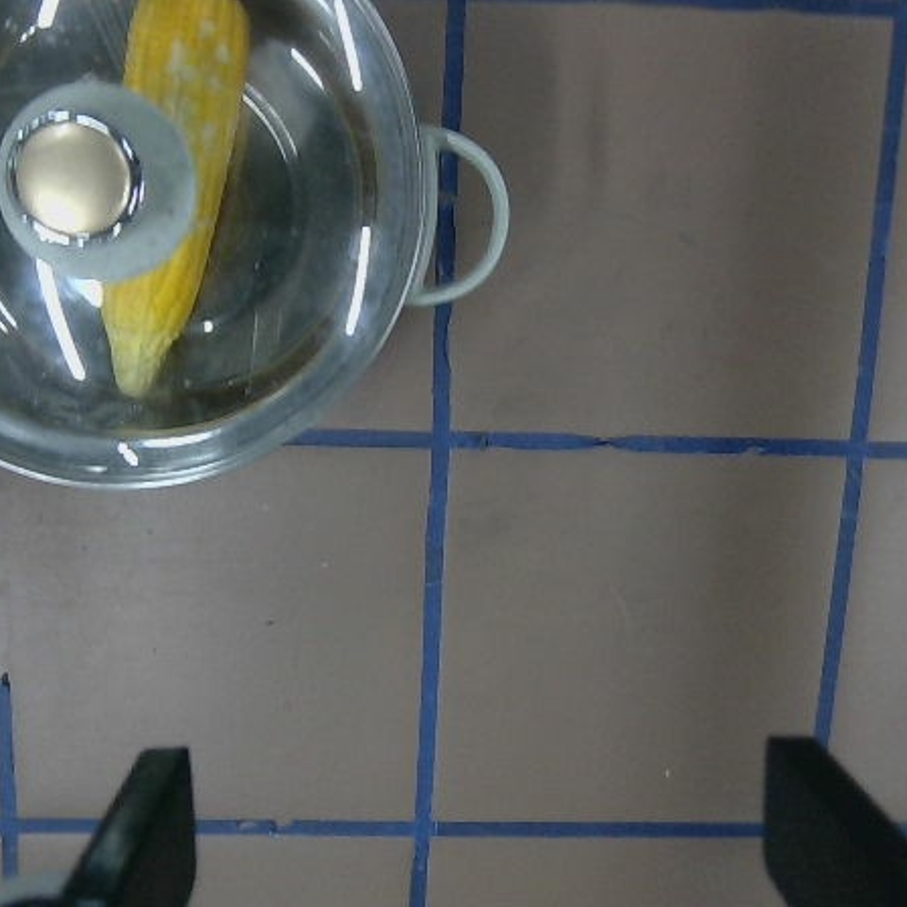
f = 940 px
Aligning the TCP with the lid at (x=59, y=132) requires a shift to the left.
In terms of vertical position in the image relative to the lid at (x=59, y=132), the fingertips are further down.
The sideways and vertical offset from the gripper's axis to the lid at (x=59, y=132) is 12 centimeters left and 13 centimeters up.
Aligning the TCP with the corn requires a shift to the left.
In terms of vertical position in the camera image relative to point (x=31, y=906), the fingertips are further up.
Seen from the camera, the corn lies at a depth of 39 centimeters.
